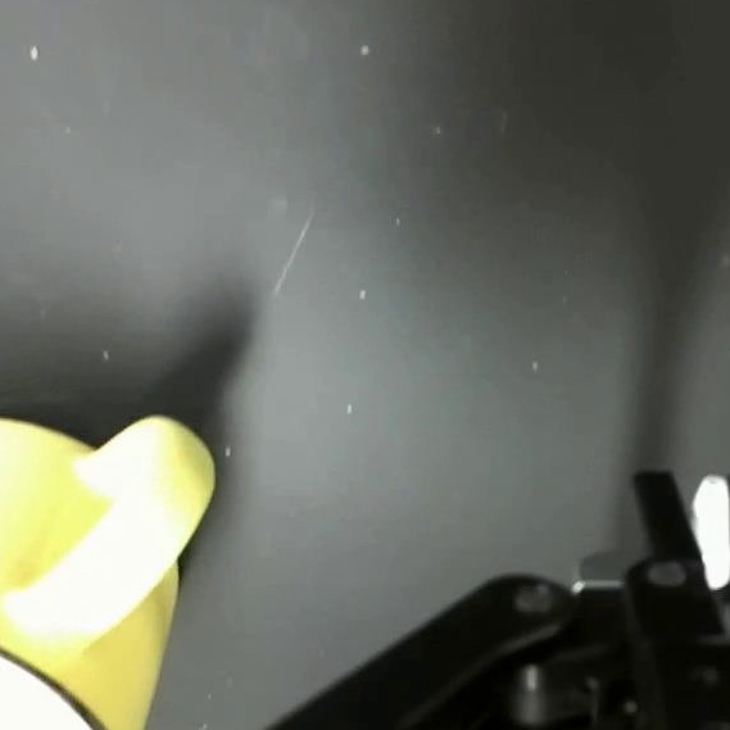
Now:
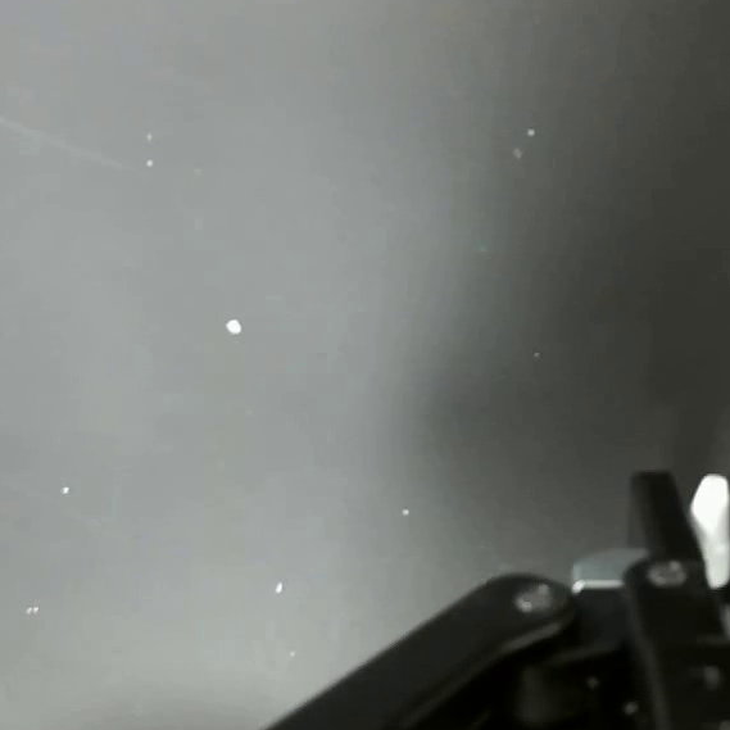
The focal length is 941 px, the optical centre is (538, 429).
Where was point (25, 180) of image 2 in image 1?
out of view
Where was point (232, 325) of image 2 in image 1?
out of view
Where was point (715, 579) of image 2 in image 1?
moved
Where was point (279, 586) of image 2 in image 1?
[35, 58]
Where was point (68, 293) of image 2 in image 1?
out of view
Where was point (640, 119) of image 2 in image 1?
out of view
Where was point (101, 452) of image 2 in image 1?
out of view
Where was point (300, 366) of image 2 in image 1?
out of view
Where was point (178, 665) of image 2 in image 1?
out of view
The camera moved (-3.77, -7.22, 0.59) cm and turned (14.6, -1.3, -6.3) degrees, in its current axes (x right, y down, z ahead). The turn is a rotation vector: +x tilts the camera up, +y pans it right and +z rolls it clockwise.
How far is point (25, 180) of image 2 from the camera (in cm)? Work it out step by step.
Same point in image 1: out of view, so can't triangulate
Depth by eye ≈ 18.8 cm
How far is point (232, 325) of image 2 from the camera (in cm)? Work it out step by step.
Same point in image 1: out of view, so can't triangulate
Depth by eye ≈ 19.8 cm
